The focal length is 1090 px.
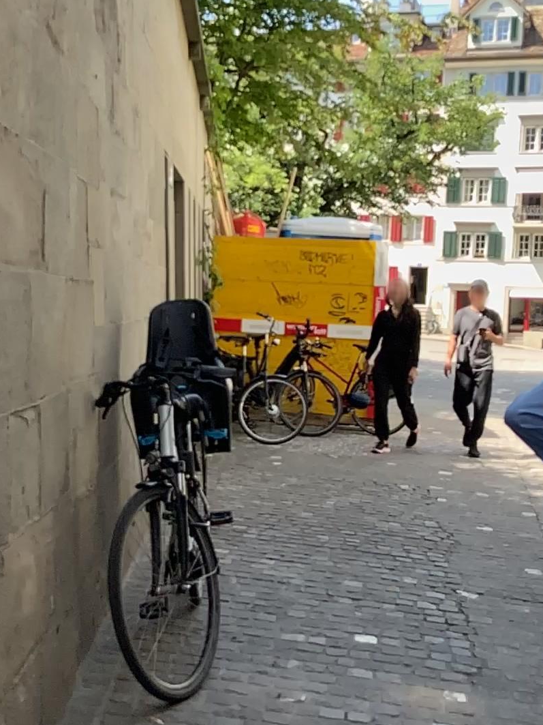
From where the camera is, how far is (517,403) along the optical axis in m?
2.16

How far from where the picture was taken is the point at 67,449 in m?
3.61

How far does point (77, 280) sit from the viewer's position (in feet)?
12.2

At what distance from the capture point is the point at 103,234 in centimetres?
441

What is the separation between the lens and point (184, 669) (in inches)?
150

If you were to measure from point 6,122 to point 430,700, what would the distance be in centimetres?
239

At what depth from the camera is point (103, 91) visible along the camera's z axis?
14.6 ft

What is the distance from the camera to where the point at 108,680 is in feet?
12.0

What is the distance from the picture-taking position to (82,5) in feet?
12.8

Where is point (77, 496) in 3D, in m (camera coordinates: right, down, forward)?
(-0.71, 0.48, 3.93)

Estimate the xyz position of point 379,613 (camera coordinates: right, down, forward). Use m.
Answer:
(0.47, 1.09, 4.77)

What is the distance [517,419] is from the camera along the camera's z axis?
6.95 ft

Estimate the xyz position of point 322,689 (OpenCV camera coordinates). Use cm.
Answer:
(18, 112, 376)
